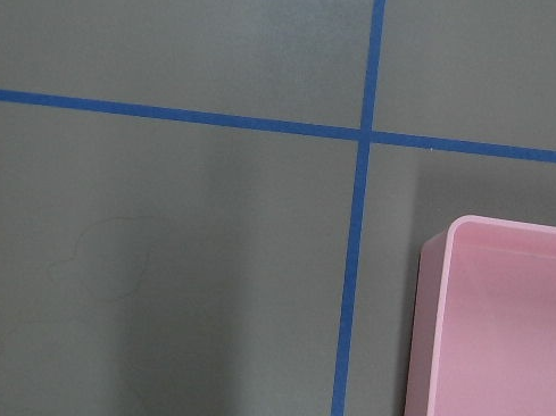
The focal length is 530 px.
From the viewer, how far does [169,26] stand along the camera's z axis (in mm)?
458

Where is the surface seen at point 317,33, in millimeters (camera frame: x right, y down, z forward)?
(35, -152, 455)

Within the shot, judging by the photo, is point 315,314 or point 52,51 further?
point 52,51

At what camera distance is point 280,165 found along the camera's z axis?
1.454 feet

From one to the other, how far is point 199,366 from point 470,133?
0.296 m

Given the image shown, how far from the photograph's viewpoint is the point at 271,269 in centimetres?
43.4

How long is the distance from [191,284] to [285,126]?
0.506 ft

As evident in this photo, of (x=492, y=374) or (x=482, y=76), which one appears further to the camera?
(x=482, y=76)

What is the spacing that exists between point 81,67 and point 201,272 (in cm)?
20.7

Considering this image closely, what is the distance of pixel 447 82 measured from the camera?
448 mm

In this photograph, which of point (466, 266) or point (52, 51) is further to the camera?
point (52, 51)

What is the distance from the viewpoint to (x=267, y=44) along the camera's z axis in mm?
455

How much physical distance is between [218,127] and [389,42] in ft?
0.542

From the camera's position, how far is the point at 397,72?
45.0 centimetres

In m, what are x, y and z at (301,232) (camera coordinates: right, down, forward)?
(0.020, 0.020, 0.437)

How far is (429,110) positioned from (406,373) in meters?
0.218

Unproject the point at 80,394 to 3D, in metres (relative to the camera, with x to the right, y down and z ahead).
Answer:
(-0.159, 0.150, 0.426)

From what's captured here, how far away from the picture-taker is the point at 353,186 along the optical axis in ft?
1.442

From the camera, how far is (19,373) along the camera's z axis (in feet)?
1.408

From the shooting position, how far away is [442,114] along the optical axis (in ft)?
1.459

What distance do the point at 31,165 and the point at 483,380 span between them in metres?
0.411
